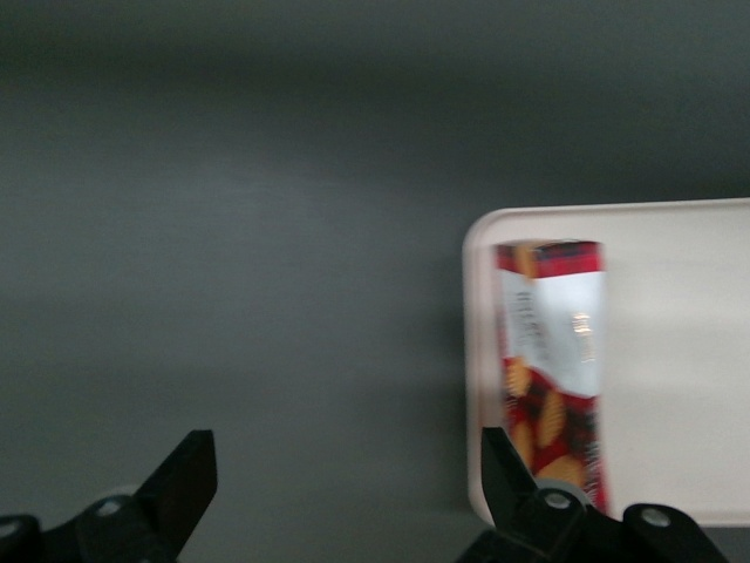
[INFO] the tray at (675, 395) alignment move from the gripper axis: 260 mm right, then 72 mm down
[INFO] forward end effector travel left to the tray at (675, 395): 200 mm
